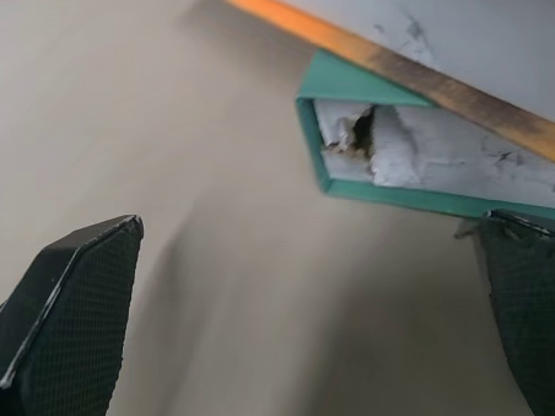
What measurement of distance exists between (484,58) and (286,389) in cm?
6.9

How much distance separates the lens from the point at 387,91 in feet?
0.32

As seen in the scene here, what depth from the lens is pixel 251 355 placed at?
3.80 inches

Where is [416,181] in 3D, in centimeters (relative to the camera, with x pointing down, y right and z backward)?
(-0.6, 3.2, -11.2)

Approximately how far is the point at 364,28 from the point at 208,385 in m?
0.08

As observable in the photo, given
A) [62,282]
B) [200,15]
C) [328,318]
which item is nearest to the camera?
[62,282]

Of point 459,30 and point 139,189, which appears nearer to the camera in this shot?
point 459,30

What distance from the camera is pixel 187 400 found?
0.09 metres

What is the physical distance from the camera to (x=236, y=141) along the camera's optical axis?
0.419ft

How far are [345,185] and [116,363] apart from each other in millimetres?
63

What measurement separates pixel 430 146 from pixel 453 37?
3.0 centimetres

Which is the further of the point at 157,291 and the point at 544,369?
the point at 157,291

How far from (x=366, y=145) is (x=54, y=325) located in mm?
79

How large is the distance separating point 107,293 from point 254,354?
0.03 meters

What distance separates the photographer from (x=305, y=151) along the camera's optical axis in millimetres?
122

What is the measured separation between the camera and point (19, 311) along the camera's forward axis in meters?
0.06

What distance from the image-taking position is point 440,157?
11.0 cm

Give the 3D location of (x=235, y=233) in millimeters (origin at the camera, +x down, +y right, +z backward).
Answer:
(6, -10, -113)

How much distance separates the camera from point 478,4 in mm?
76

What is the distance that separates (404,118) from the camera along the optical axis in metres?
0.11

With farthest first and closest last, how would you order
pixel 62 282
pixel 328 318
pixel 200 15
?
pixel 200 15
pixel 328 318
pixel 62 282

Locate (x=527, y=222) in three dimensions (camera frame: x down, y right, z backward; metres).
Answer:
(0.002, 0.042, -0.082)

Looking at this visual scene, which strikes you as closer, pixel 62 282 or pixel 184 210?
pixel 62 282
